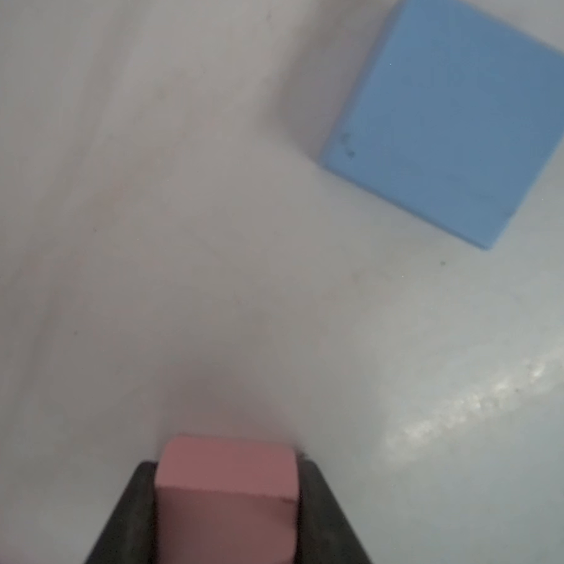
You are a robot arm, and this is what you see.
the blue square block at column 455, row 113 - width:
31 mm
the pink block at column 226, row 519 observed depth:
84 mm
